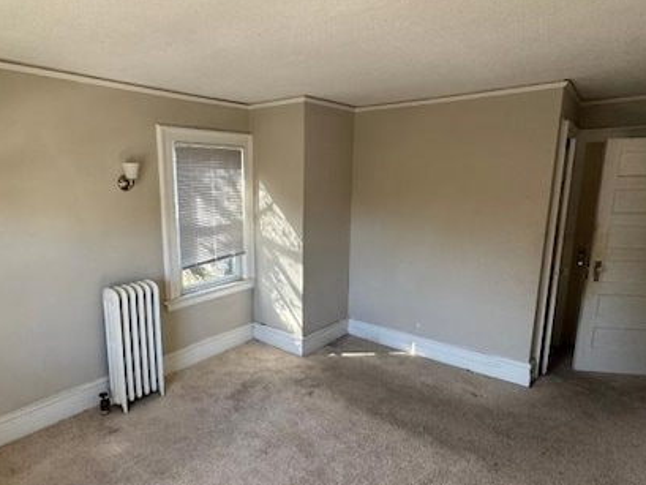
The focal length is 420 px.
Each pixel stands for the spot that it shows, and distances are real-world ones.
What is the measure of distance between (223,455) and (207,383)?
93cm

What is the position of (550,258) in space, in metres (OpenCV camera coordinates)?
(1.75, 0.13, 3.58)

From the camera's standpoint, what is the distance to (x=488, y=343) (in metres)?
3.73

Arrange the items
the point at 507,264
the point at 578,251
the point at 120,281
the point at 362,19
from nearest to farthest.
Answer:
the point at 362,19 < the point at 120,281 < the point at 507,264 < the point at 578,251

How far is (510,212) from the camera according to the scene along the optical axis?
3.55 metres

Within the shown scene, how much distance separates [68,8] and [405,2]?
1.32 m

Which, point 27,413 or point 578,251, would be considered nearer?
point 27,413

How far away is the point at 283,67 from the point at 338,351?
8.53 feet

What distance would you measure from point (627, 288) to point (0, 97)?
15.7 ft

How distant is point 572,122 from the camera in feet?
12.4

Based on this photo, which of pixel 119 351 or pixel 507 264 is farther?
pixel 507 264

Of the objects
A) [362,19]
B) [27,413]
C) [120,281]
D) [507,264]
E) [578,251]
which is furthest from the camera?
[578,251]

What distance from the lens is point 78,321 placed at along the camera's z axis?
2765 millimetres

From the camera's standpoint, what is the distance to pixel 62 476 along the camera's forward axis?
2.19m

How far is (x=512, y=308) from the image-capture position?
360cm

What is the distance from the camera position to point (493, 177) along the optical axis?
3596 millimetres

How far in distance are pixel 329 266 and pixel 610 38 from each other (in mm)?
2637

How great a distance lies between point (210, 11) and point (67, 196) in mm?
1663

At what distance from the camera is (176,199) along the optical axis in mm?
3335

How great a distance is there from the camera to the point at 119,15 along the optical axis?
5.60 ft

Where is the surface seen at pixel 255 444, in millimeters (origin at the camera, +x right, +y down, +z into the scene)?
(-441, 1276, 2598)

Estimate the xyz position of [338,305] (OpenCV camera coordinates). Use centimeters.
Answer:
(13, 66, 439)
